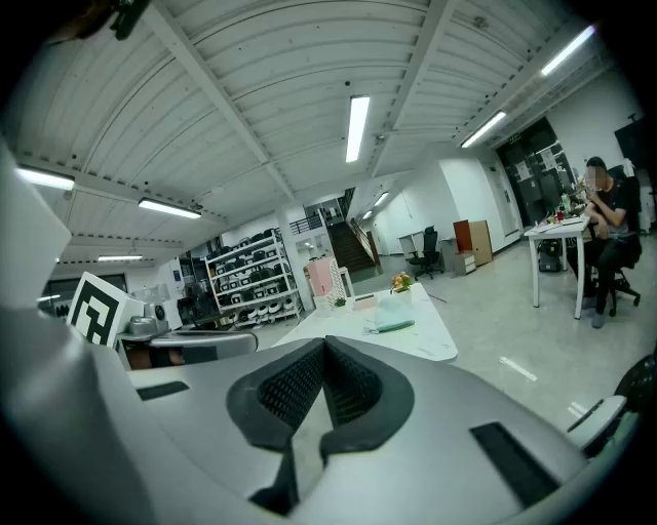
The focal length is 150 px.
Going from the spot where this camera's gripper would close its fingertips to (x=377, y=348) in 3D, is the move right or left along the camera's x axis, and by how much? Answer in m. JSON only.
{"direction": "right", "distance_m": 0.036}

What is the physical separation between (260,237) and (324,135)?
236.9 centimetres

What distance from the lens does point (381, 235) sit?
4.456m

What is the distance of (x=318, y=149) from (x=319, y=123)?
570mm

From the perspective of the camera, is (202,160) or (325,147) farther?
(325,147)

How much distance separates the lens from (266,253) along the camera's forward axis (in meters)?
3.309

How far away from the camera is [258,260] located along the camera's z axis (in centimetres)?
329.0

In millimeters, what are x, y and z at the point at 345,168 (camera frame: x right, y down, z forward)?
(439, -2080, 3223)

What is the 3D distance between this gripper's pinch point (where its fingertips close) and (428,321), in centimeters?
54.0

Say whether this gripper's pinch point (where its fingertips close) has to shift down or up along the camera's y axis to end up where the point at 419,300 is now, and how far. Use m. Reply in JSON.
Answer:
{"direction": "down", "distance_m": 0.140}

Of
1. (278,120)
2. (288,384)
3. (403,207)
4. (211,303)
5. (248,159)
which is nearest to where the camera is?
(288,384)

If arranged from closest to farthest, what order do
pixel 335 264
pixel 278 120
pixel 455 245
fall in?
pixel 335 264 → pixel 278 120 → pixel 455 245

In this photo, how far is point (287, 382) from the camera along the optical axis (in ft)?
0.208

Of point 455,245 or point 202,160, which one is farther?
point 455,245

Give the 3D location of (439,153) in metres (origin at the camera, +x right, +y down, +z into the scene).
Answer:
(2.549, -2.393, 2.602)

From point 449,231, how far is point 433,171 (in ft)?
4.671

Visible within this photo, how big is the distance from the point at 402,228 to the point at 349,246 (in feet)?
5.817

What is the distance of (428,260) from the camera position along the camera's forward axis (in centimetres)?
313.1

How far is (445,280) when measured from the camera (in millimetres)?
2558

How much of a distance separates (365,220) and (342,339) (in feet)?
15.511

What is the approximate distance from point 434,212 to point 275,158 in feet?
12.129

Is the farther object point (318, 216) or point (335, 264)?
point (318, 216)

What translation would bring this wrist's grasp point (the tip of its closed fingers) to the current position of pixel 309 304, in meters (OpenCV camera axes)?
(-0.389, 1.000, 3.477)

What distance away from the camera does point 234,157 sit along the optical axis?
6.016ft

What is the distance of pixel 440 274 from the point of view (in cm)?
295.4

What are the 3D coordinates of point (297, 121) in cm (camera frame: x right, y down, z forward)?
(-38.3, -183.2, 162.9)

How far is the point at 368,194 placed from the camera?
4.307 m
